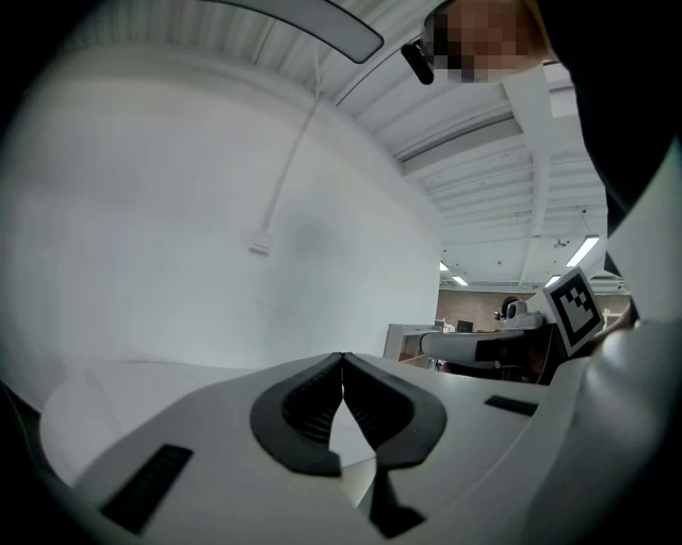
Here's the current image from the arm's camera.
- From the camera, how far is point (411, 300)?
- 156.5 centimetres
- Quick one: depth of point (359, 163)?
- 113.2 centimetres
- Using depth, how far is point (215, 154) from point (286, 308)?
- 85.0 centimetres
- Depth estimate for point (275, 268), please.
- 75.2 centimetres
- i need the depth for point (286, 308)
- 77.9 centimetres
